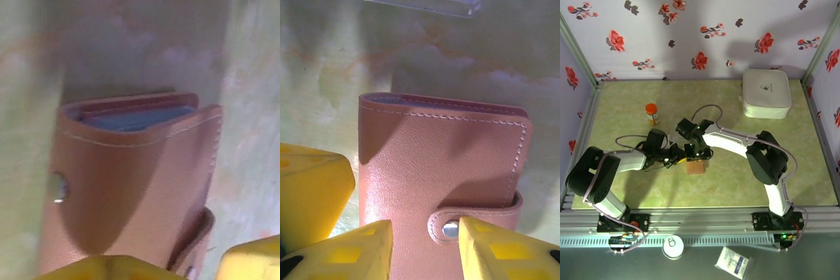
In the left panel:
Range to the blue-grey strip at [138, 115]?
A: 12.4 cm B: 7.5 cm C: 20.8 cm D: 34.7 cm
A
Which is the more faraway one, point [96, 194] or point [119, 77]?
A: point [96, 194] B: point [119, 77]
B
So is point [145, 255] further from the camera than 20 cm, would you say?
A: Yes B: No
B
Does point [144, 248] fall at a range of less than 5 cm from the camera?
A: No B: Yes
A
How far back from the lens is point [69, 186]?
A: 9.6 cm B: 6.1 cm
A
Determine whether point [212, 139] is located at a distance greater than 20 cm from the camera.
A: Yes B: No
B
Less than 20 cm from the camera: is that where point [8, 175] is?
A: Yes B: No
A
